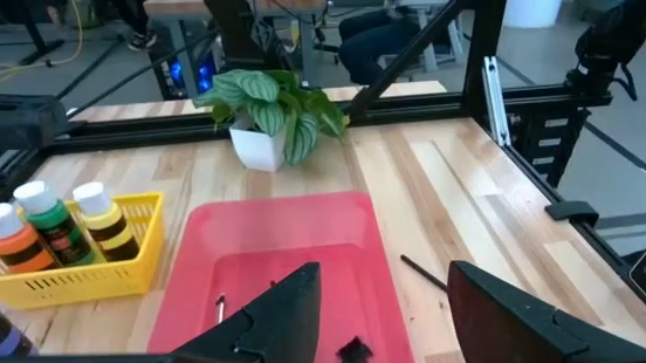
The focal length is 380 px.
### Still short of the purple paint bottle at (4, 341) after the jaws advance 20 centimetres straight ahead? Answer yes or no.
No

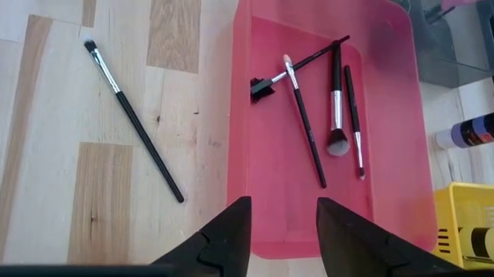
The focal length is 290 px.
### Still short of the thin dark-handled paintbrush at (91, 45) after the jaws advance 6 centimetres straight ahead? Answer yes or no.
Yes

